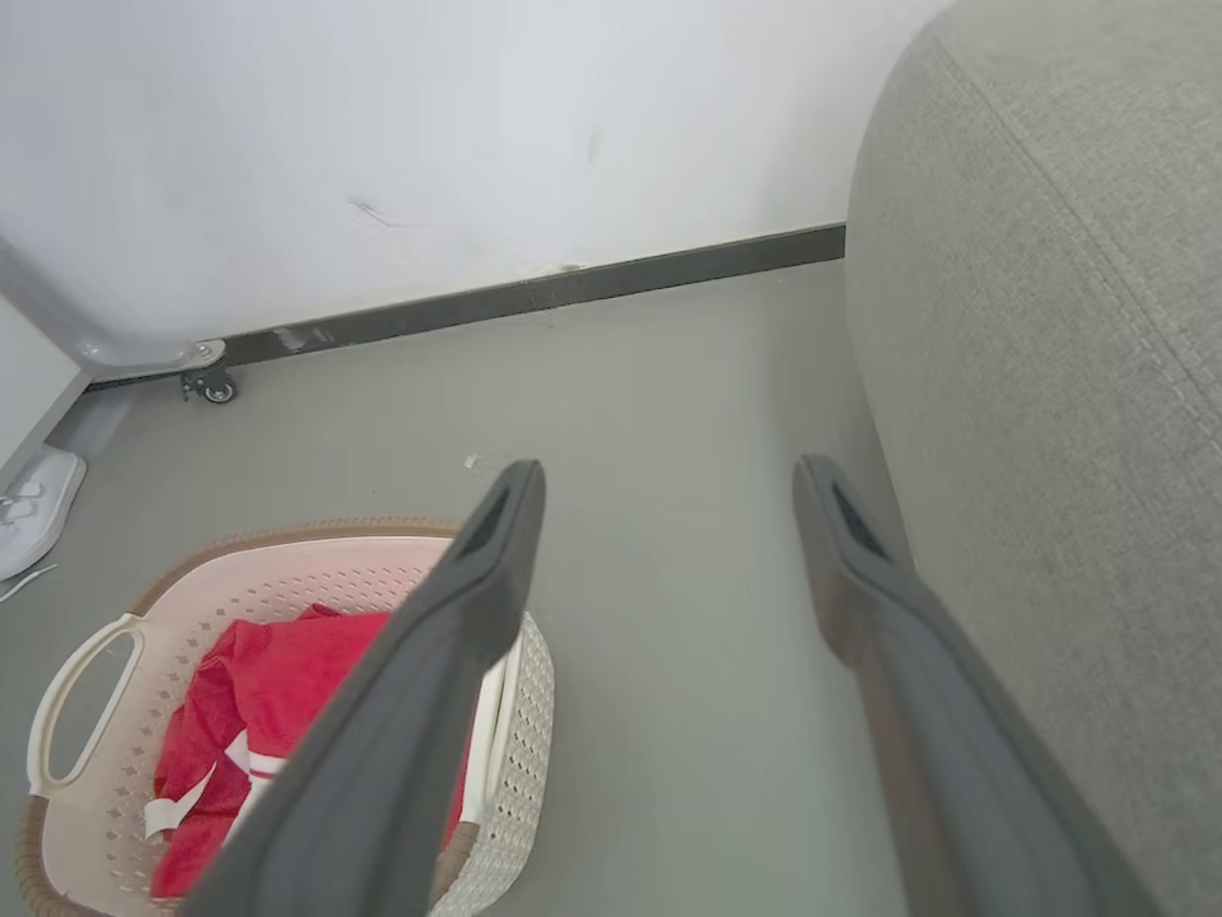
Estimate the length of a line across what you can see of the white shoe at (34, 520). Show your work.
True span: about 7.4 cm
Endpoints: (3, 495), (57, 539)
Apparent span = sqrt((57 - 3)^2 + (539 - 495)^2) = 70 px
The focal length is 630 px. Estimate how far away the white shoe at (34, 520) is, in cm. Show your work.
Distance from the camera = focal length * true span / apparent span = 630 * 7.4 / 70 = 66.6 cm
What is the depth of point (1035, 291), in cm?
20.5
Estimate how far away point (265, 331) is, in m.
0.80
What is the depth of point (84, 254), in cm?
70.3
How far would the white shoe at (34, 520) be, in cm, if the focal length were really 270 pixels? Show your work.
Distance from the camera = focal length * true span / apparent span = 270 * 7.4 / 70 = 28.5 cm
